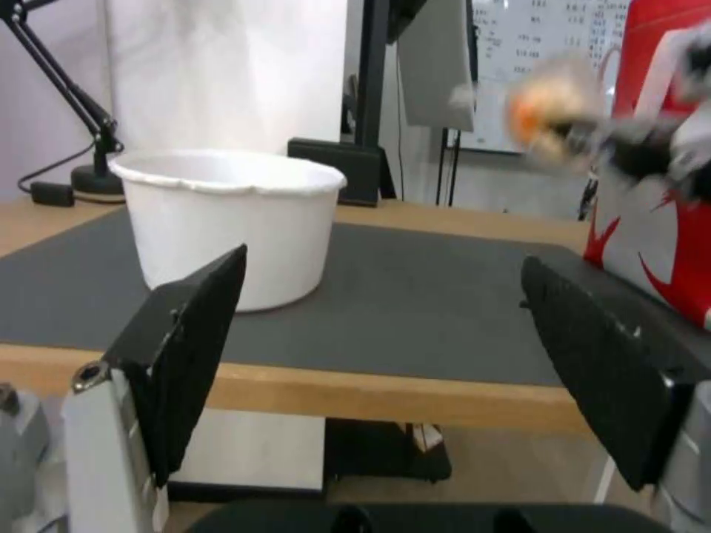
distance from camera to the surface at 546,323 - 11.5 cm
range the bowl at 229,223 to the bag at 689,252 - 48.8 cm
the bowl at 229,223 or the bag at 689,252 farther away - the bag
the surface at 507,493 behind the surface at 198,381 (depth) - 116.8 cm
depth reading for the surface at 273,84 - 84.7 cm
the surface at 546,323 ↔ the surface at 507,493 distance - 137.9 cm
